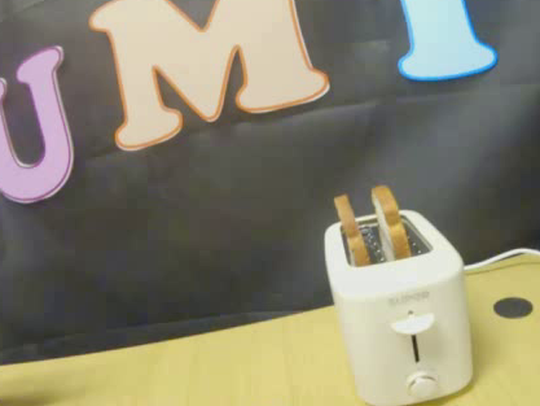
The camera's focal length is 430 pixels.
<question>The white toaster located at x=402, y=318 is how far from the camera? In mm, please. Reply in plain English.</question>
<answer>Roughly 316mm from the viewpoint.</answer>
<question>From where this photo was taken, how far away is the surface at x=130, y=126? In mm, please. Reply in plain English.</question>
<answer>About 664mm.</answer>
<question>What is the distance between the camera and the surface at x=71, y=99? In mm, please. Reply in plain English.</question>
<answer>Around 664mm.</answer>
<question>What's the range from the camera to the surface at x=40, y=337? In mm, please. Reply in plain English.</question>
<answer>Roughly 762mm.</answer>
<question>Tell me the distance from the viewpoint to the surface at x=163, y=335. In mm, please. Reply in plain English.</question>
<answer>About 746mm from the camera.</answer>
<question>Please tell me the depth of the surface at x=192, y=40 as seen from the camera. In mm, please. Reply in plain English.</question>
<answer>I'd say 624mm.</answer>
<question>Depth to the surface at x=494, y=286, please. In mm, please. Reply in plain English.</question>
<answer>536mm, roughly.</answer>
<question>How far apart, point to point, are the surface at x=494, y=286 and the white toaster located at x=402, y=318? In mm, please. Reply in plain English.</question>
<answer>That's roughly 315mm.</answer>
